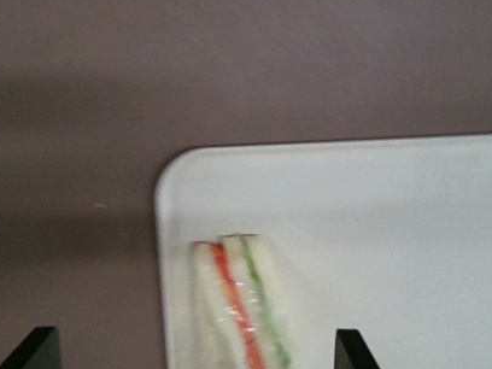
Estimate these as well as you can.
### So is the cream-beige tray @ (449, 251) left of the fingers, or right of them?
right

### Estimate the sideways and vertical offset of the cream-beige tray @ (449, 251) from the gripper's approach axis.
17.5 cm to the right, 3.0 cm down

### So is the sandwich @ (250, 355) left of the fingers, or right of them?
right

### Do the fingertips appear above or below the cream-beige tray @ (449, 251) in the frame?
below

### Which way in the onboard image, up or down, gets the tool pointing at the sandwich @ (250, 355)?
down

